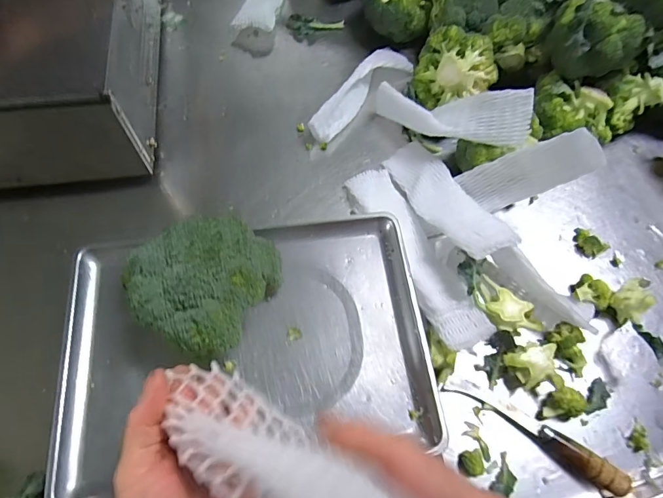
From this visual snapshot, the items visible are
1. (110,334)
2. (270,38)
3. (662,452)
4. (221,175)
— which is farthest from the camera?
(270,38)

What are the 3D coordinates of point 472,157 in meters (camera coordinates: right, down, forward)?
(0.188, -0.122, 0.567)

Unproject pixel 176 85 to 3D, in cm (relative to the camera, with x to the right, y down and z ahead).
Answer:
(-24.9, -26.3, 68.3)

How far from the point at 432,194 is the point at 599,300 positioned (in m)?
0.25

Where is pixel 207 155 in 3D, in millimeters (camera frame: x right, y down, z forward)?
(-188, -141, 642)

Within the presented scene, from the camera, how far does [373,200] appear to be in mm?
588

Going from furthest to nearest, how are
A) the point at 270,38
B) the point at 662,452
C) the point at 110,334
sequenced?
the point at 270,38
the point at 662,452
the point at 110,334

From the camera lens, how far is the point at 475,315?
0.50 m

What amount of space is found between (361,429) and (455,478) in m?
0.07

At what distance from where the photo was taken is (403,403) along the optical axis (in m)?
0.40

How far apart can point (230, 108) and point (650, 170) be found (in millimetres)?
653

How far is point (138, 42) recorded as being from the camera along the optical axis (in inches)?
23.21

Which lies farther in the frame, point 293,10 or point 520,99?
point 293,10

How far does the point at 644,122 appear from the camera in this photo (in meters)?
0.73

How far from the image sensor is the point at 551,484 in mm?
471

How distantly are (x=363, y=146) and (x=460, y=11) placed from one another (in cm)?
25.0

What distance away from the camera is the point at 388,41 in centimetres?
74.2

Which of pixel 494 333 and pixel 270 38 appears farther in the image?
pixel 270 38

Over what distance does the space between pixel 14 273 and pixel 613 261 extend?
80.7 cm

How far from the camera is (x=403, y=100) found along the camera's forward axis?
60.8 cm

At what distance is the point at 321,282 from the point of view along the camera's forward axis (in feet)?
1.47

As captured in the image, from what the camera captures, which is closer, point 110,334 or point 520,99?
point 110,334

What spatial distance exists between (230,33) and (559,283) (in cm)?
66.1
